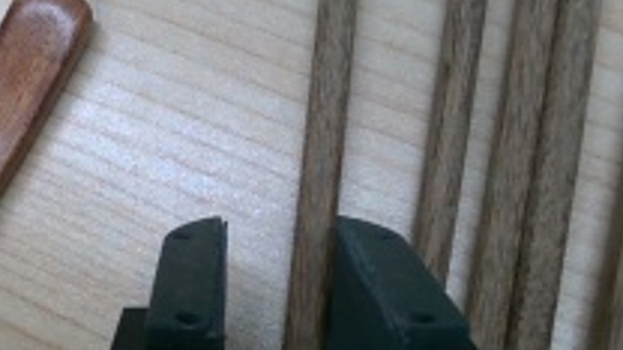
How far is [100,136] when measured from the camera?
121 mm

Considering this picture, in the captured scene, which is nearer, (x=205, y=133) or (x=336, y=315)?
(x=336, y=315)

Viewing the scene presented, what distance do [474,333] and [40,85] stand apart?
0.088m

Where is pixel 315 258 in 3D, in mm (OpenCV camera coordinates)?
(1, 15, 113)

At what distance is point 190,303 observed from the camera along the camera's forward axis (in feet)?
0.240

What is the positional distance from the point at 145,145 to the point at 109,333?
1.40 inches

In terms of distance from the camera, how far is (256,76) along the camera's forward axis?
0.412 feet

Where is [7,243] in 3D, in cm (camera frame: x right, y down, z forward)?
(-5.6, 1.3, 11.3)

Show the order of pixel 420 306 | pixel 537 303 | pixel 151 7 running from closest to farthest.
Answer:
pixel 420 306
pixel 537 303
pixel 151 7

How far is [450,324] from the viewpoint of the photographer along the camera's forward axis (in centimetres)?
7.3

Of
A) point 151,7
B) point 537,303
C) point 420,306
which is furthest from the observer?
point 151,7

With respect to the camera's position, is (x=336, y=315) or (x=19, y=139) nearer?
(x=336, y=315)

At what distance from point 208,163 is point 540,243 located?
59mm

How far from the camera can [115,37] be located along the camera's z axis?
127 millimetres

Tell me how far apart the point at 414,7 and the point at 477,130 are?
2.8 centimetres

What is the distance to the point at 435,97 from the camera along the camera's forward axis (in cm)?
12.4

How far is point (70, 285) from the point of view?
0.112 m

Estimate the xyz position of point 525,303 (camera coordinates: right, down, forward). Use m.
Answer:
(0.034, 0.021, 0.109)

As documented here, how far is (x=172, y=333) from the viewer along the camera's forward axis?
0.069 m

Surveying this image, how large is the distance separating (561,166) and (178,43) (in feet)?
0.238

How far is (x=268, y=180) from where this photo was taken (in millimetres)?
119

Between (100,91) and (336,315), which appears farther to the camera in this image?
(100,91)
